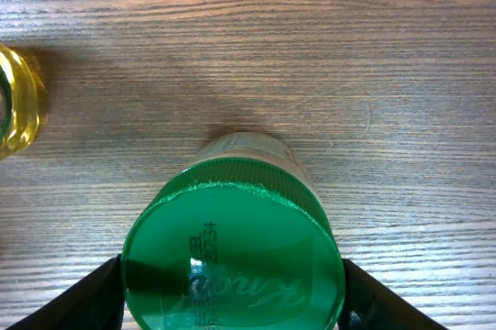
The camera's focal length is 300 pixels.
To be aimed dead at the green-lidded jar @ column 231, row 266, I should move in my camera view up.
